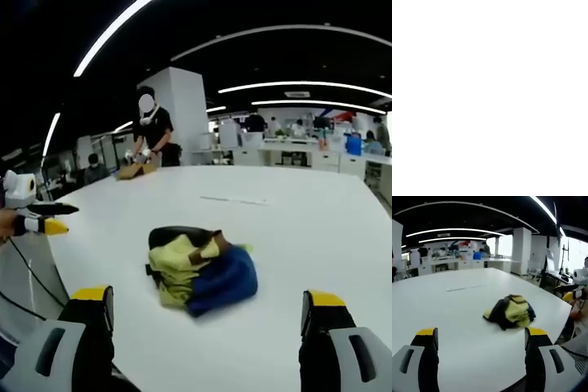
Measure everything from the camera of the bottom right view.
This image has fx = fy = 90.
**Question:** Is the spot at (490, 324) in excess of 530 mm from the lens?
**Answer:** no

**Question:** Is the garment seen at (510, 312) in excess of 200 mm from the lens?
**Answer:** yes

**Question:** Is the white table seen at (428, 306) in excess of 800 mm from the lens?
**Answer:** no

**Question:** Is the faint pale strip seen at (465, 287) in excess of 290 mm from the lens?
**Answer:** yes

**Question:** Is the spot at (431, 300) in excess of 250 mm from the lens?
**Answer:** yes

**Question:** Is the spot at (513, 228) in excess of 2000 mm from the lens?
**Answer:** yes

